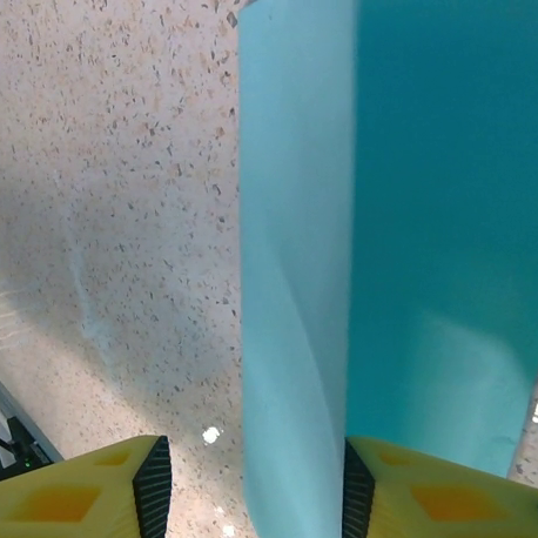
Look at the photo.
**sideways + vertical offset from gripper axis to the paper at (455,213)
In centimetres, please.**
Right: 4.3 centimeters, up: 4.3 centimeters.

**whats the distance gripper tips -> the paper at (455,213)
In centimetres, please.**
6.6 centimeters.

